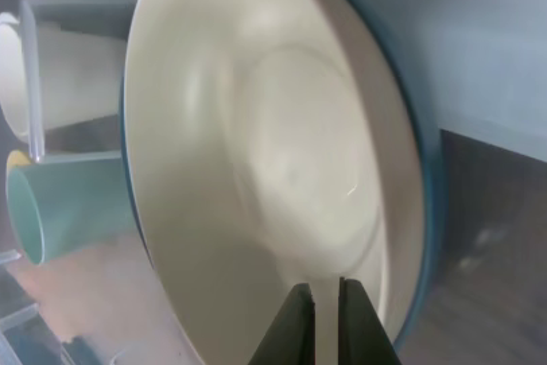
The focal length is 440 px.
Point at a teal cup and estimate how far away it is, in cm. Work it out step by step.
Position in the image: (69, 201)
Opposite edges: (60, 163), (78, 248)
Apparent span = sqrt((78 - 60)**2 + (248 - 163)**2) = 87 px
Actual span ~ 6.7 cm
Distance = focal length * actual span / apparent span = 440 * 6.7 / 87 = 33.9 cm
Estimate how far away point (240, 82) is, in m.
0.25
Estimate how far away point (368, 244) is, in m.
0.20
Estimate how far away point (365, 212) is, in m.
0.20
